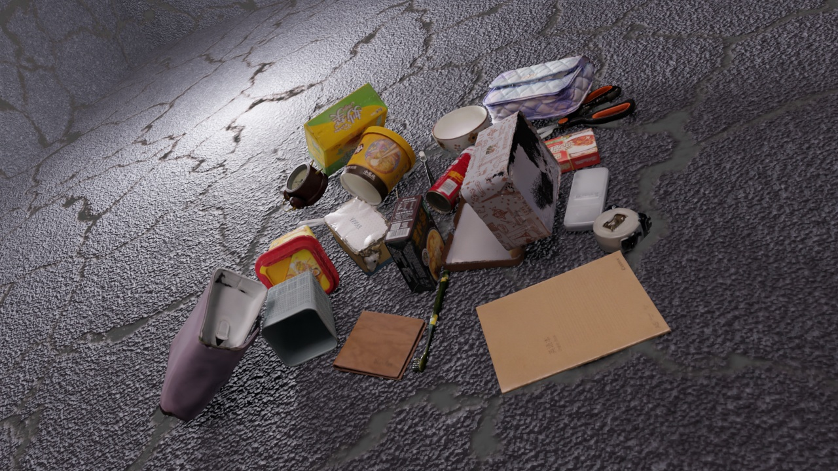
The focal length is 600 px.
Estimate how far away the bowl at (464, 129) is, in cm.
117.0
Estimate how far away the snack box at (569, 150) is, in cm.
103.0
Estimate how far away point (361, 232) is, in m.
1.034
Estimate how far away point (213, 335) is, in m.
0.837
